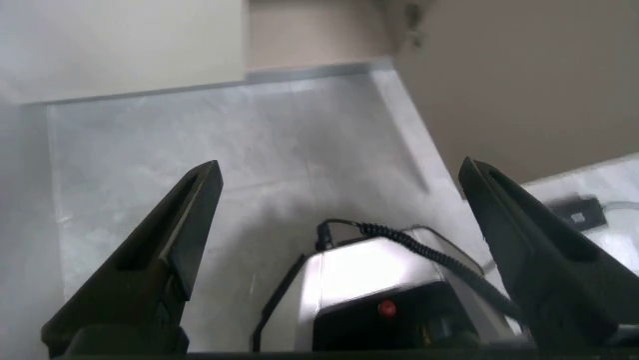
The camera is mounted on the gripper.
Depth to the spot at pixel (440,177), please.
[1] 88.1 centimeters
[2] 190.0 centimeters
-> [1] 88.1 centimeters
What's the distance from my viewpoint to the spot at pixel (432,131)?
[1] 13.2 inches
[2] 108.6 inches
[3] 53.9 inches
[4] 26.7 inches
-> [4] 26.7 inches
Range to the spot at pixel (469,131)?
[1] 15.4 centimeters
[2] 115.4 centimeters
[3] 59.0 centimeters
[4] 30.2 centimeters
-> [3] 59.0 centimeters
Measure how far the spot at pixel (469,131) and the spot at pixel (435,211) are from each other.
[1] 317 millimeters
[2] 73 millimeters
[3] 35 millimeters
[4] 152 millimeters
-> [1] 317 millimeters
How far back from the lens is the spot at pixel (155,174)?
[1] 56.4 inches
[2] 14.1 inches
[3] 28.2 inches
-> [3] 28.2 inches
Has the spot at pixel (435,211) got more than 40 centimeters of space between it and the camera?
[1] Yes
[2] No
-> [1] Yes
